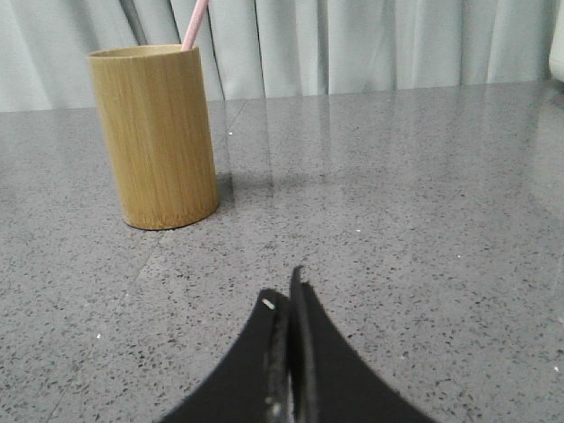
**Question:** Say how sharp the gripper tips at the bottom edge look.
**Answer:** Blurry and out of focus

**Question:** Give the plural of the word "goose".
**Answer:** Geese

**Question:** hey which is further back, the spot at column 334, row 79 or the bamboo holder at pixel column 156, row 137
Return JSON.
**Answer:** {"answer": "spot at column 334, row 79"}

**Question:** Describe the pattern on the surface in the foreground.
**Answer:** It is covered in fine dark speckles on a grey background.

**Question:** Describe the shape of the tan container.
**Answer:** It is roughly cylindrical with an open top.

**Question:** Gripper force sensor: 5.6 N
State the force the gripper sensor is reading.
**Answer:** The gripper force sensor reads 5.6 N.

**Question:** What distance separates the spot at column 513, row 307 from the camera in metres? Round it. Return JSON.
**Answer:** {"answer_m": 0.24}

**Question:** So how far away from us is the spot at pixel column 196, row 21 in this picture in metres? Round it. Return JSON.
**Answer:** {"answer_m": 0.31}

